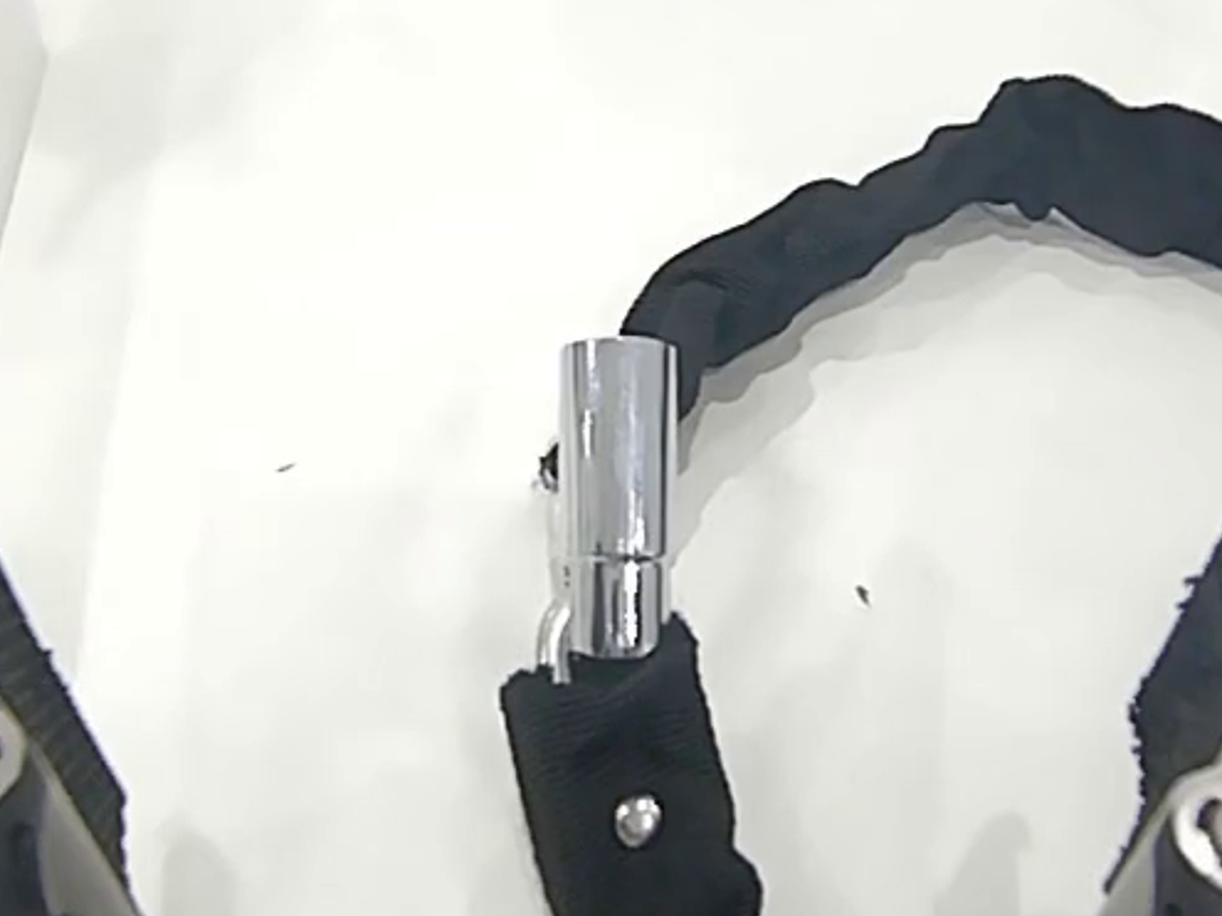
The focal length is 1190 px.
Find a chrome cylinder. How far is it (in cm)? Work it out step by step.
Position in the image: (613, 425)
Opposite edges: (611, 658), (618, 339)
Span in the image = sqrt((618 - 611)^2 + (658 - 339)^2) = 319 px
Physical span ≈ 4.8 cm
Depth = focal length * physical span / span in the image = 1190 * 4.8 / 319 = 17.9 cm
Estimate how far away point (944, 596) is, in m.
0.205
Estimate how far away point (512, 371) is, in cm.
24.1
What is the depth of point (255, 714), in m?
0.197
